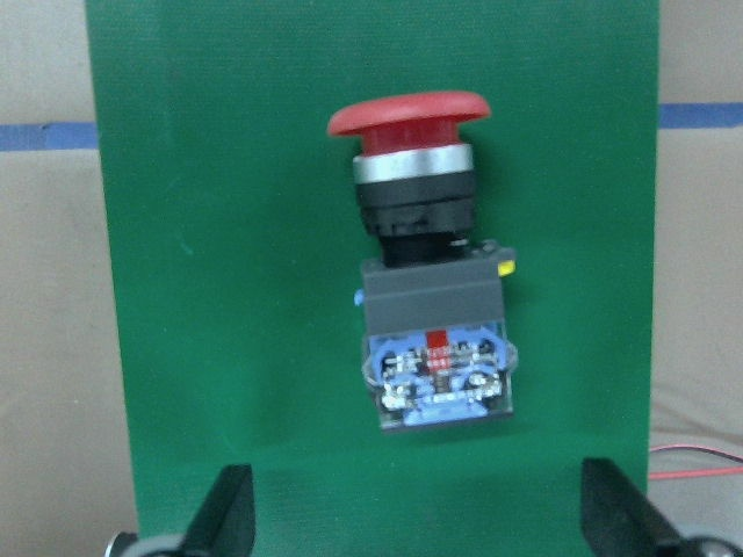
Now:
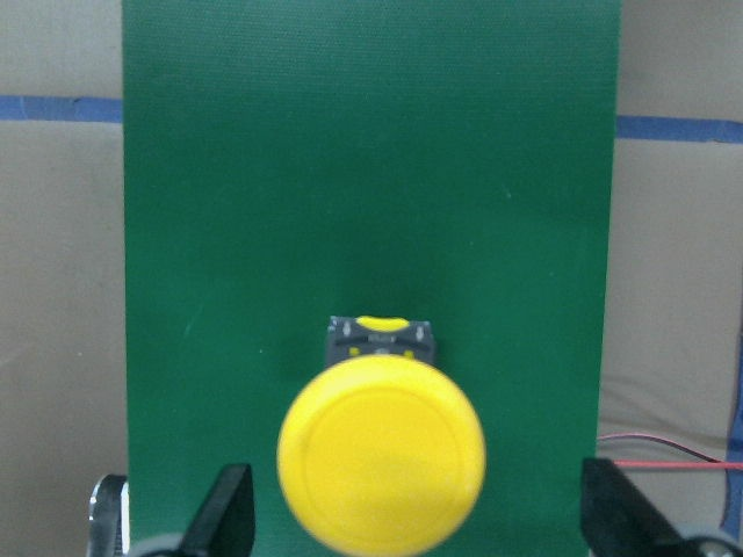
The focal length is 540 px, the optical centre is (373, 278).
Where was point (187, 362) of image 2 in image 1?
[196, 426]
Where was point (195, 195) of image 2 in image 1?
[190, 241]
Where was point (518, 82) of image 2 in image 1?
[547, 89]
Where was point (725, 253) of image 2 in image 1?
out of view
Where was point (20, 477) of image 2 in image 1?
[24, 534]
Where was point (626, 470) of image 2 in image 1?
[663, 478]
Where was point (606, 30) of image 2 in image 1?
[644, 23]
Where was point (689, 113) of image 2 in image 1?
[715, 97]
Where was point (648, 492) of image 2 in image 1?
[686, 499]
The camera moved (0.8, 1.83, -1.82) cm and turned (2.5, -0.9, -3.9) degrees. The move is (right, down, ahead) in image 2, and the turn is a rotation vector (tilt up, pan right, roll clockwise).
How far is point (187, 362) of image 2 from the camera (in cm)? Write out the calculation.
In image 1: (196, 426)
Lens distortion: small
With the camera's turn undone = (196, 426) rotated by (-2.5, 0.9, 3.9) degrees = (193, 439)
Parallax in y = 439 - 362 = 77 px
Pixels from centre = 439 - 278 = 161 px
Depth = (focal length × move down - pixels from centre × move ahead) / parallax = (540 × 1.83 - 161 × (-1.82)) / 77 = (988.2 - (-293.02)) / 77 = 1281.22 / 77 = 16.6 cm
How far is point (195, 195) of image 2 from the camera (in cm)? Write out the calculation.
In image 1: (190, 241)
Lens distortion: small
With the camera's turn undone = (190, 241) rotated by (-2.5, 0.9, 3.9) degrees = (202, 253)
Parallax in y = 253 - 195 = 58 px
Pixels from centre = 253 - 278 = -25 px
Depth = (focal length × move down - pixels from centre × move ahead) / parallax = (540 × 1.83 - (-25) × (-1.82)) / 58 = (988.2 - 45.5) / 58 = 942.7 / 58 = 16.3 cm
